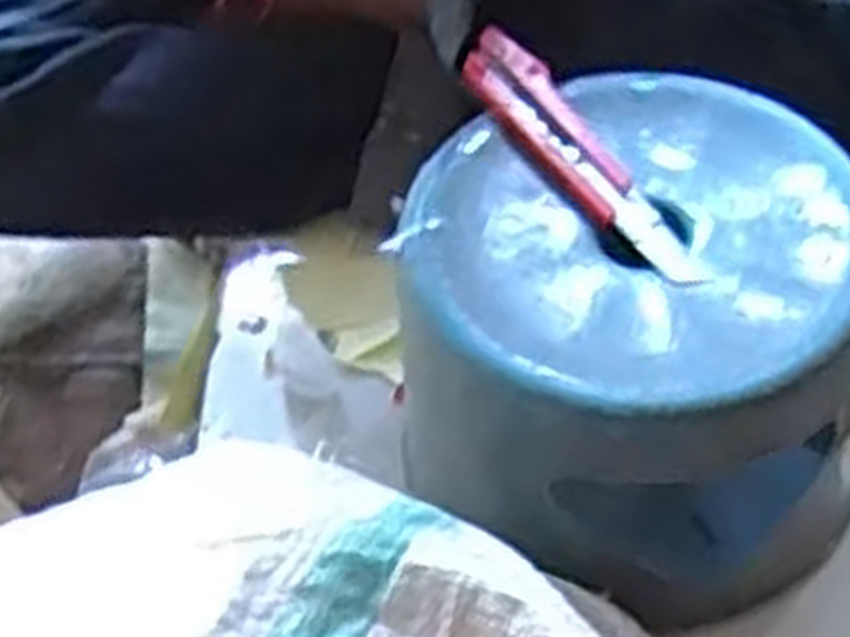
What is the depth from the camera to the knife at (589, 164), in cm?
71.6
